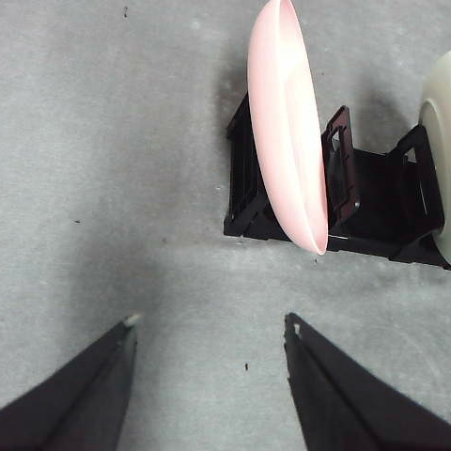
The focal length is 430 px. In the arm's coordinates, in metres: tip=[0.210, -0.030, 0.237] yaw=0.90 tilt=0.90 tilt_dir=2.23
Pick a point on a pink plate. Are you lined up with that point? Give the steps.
Pink plate: pixel (285, 119)
Going straight down, the gripper lands at: (129, 409)
Offset right in the picture ≈ 0.060 m
Offset up in the picture ≈ 0.142 m
Picture right, in the arm's axes = (cos(yaw), sin(yaw)) = (cos(0.90), sin(0.90)) = (0.622, 0.783)
Picture up, in the arm's axes = (-sin(yaw), cos(yaw)) = (-0.783, 0.622)
Move = offset right × picture right + offset up × picture up = 0.060 × (0.622, 0.783) + 0.142 × (-0.783, 0.622) = (-0.074, 0.135) m
New position = tip + move = (0.210, -0.030) + (-0.074, 0.135) = (0.136, 0.105) m
Distance to move = √((-0.074)² + 0.135²) = 0.154 m
Lined up (within 0.02 m)? 0.154 ≥ 0.02, so no
